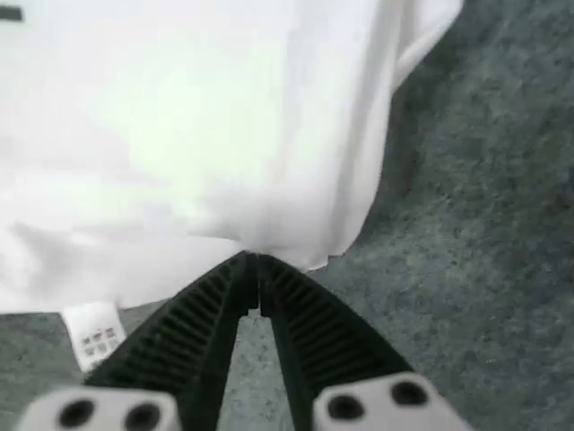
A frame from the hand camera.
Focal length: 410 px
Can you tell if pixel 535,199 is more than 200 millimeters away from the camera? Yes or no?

no

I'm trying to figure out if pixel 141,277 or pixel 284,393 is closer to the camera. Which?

pixel 141,277

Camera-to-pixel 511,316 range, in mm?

138 millimeters

